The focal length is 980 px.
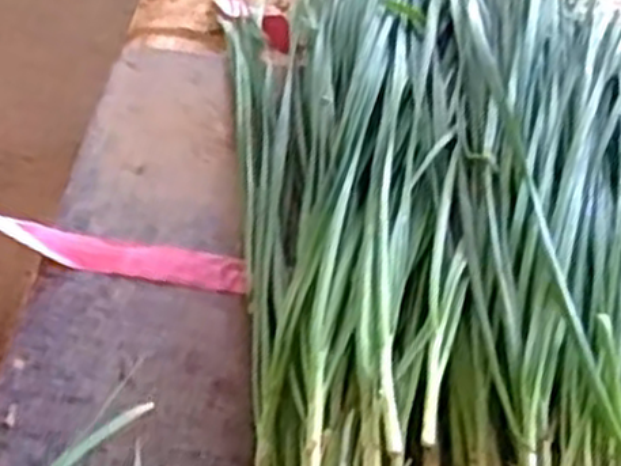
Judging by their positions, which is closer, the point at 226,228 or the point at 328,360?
the point at 328,360

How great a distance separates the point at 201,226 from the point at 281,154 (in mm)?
61

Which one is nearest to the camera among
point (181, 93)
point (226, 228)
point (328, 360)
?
point (328, 360)

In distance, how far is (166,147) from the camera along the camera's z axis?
0.56m

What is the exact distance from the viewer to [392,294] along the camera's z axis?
44.9 centimetres

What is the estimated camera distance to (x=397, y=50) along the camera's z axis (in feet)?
1.89

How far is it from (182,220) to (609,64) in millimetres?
261

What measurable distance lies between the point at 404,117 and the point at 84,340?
0.669ft

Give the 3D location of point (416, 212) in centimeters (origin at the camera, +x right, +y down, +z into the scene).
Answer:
(5.3, -1.0, 48.8)

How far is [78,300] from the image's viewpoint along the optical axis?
0.50 m

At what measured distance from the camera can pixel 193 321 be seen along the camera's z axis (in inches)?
19.54

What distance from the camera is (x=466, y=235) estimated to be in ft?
1.55

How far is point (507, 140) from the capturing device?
0.50m

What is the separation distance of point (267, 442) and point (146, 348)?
0.09 m

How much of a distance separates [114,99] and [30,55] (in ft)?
1.89

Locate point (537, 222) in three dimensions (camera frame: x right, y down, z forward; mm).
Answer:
(109, -5, 467)

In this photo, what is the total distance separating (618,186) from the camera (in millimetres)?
488

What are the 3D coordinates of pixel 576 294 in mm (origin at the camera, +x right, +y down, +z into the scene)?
(120, 28, 439)

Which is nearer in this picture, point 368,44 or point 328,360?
point 328,360

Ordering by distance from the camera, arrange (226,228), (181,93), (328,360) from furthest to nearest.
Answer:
(181,93) > (226,228) > (328,360)

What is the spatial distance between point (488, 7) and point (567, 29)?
5.2cm

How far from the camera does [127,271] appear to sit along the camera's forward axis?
0.51 meters
